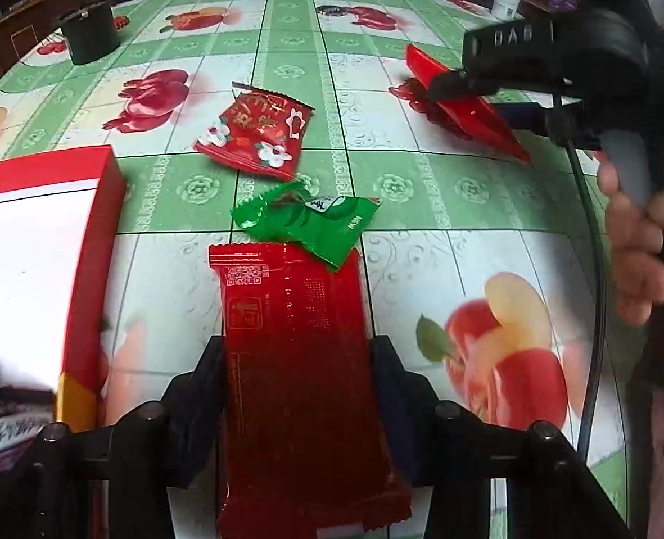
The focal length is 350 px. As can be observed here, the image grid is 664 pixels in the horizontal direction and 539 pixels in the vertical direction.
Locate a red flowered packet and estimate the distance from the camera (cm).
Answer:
(257, 133), 17.3 cm

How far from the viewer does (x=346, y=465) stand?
9.5 cm

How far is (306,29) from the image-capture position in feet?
0.947

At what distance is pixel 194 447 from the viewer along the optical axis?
0.235 feet

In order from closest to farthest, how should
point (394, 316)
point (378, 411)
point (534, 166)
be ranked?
point (378, 411) < point (394, 316) < point (534, 166)

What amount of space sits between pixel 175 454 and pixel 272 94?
18.8cm

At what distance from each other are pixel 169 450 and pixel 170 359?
6.1cm

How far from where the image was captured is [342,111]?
0.697 ft

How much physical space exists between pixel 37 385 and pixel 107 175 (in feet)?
0.333

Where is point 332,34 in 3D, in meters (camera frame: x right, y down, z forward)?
(0.006, -0.230, 0.285)

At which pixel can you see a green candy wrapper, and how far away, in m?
[310,223], 0.146 m

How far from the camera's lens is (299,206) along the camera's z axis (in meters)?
0.153

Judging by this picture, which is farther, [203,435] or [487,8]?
[487,8]

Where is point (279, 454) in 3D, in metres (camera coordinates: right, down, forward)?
(-0.015, 0.057, 0.094)

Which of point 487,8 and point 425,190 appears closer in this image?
point 425,190

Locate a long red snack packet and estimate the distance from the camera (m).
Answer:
[302,380], 0.108 m

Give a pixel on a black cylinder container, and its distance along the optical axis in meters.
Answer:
[88, 35], 0.215 meters

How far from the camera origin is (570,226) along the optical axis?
188 mm

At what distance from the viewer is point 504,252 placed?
168 mm

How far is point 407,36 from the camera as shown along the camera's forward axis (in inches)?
12.18

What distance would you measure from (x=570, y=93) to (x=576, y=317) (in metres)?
0.114
